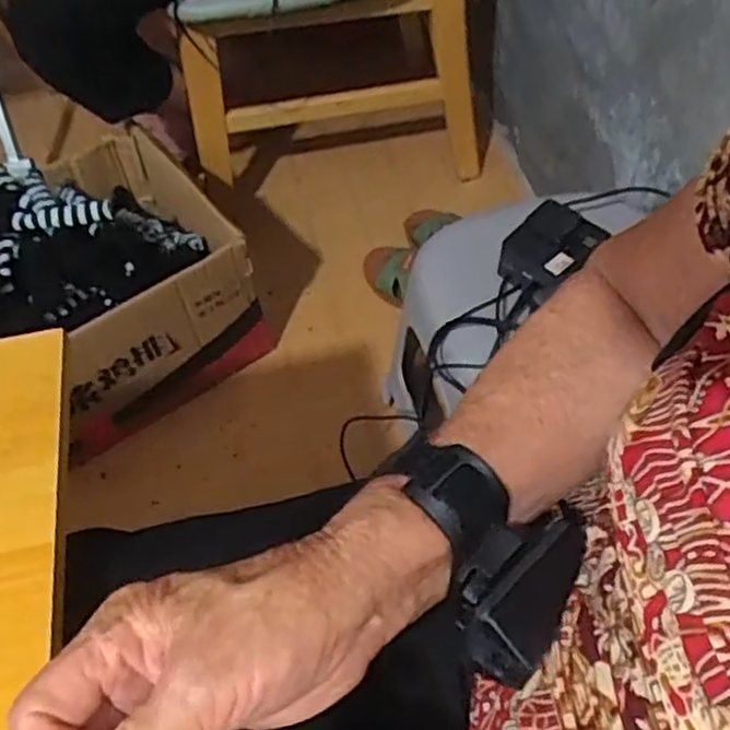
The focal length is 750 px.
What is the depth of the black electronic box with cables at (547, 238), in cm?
69.5
